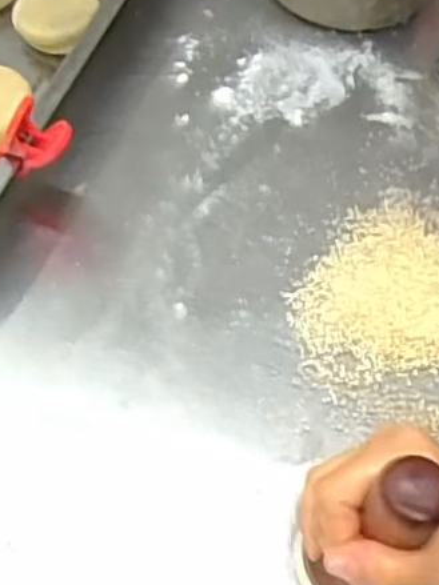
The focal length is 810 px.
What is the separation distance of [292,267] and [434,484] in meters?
0.220

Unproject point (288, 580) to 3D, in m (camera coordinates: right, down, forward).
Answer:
(0.035, 0.144, 0.404)

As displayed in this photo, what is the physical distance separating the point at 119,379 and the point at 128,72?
24.2 centimetres

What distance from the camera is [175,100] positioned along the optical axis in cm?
57.2

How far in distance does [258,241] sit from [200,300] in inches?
2.23

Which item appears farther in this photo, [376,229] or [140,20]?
[140,20]

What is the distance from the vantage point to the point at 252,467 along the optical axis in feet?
1.426

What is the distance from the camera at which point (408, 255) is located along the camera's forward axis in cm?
49.5

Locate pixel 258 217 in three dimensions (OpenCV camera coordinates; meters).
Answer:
(0.025, -0.048, 0.519)

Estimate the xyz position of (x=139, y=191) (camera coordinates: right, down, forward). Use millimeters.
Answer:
(-52, -66, 527)

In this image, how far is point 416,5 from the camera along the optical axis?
61.4cm

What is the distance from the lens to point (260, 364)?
466 mm

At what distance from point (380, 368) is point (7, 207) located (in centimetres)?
25.7

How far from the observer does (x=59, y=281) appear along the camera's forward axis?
49.1 cm

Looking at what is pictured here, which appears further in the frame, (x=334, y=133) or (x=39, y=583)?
(x=334, y=133)

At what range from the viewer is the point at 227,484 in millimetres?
429

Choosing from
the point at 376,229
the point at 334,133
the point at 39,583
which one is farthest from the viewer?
the point at 334,133

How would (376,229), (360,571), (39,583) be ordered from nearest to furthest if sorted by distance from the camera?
(360,571)
(39,583)
(376,229)

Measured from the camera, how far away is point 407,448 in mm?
344

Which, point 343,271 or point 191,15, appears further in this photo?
point 191,15

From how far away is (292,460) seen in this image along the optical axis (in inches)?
17.32

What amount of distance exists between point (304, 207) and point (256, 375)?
0.405 feet

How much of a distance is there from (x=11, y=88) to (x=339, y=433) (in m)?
0.309
